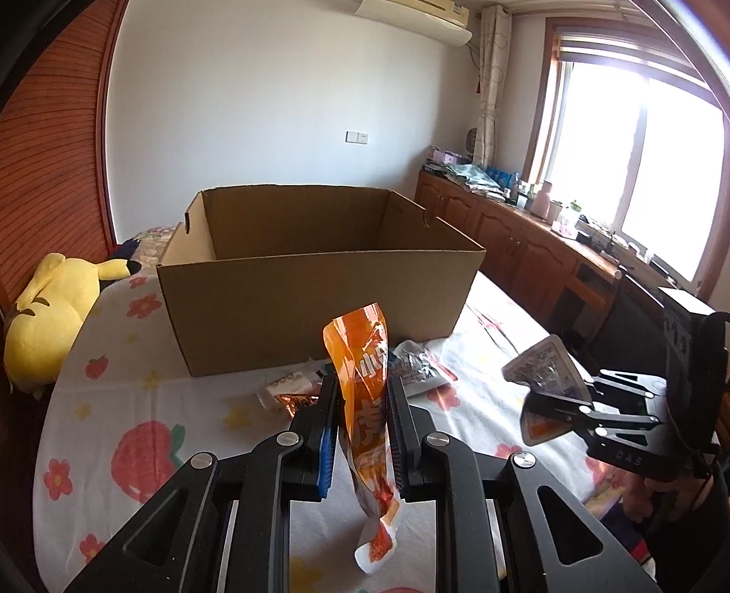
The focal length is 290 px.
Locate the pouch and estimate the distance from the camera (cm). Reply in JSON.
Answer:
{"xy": [542, 374], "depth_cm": 18.7}

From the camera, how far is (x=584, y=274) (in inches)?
38.18

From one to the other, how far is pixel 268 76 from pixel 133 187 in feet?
3.639

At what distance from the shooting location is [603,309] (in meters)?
0.891

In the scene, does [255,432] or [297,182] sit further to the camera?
[297,182]

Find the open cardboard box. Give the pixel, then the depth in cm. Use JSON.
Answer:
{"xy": [318, 293], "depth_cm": 19.8}

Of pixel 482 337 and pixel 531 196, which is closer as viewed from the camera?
pixel 482 337

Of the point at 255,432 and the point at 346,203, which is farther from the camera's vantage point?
the point at 346,203

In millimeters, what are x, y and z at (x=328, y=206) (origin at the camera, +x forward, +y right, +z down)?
(382, -51, -125)

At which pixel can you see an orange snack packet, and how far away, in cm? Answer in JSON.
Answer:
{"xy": [367, 414], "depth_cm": 9.7}

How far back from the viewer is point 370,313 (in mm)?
115

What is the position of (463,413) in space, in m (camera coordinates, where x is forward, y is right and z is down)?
(0.230, 0.089, 0.104)

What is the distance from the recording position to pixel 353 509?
0.149 m

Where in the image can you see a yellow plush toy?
(50,317)

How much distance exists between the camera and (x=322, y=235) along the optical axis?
400 millimetres

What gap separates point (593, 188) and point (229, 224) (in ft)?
5.928

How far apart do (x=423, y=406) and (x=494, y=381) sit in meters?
0.092

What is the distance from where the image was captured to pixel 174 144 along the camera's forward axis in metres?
1.294

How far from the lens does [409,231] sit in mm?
397

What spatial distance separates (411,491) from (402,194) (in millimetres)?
2225

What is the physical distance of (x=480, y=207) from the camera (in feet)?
4.981
